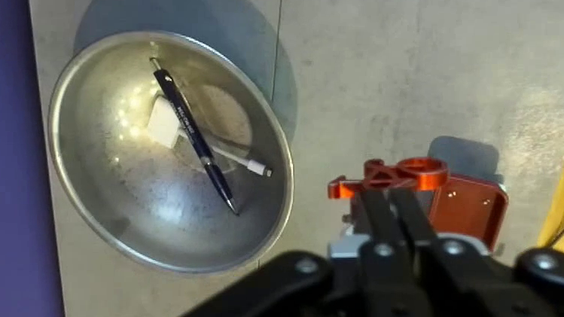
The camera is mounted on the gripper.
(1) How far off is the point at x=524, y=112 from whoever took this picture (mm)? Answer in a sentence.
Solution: The z-distance from the camera to the point at x=524, y=112 is 396 mm.
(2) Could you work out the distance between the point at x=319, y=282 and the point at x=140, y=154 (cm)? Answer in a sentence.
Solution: As the crow flies, the point at x=319, y=282 to the point at x=140, y=154 is 42.0 cm.
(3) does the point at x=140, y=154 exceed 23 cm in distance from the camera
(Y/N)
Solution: Y
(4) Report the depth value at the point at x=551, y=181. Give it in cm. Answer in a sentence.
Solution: In camera coordinates, the point at x=551, y=181 has a depth of 40.8 cm.
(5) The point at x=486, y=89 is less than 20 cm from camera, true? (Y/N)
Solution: N
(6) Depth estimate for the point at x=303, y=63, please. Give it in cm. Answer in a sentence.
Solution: The point at x=303, y=63 has a depth from the camera of 43.5 cm.
